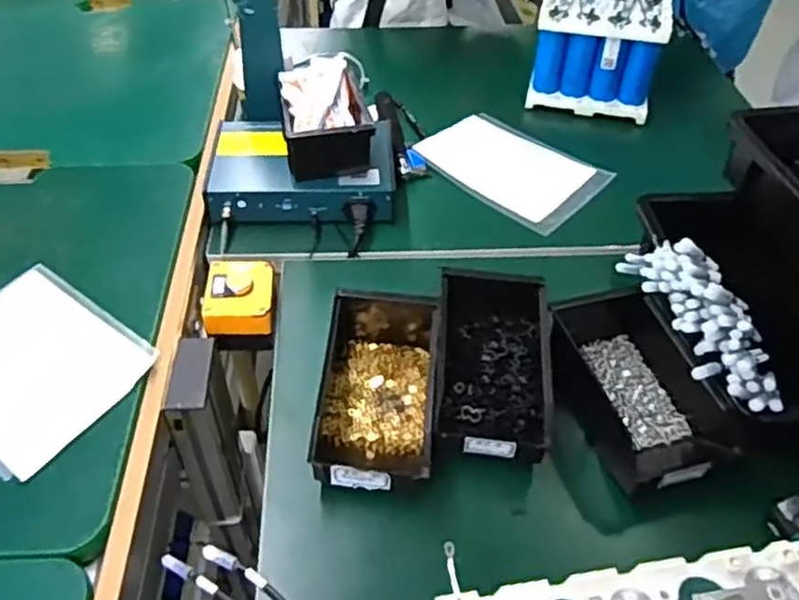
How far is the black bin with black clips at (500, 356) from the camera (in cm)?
65.2
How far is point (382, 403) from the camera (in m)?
0.61
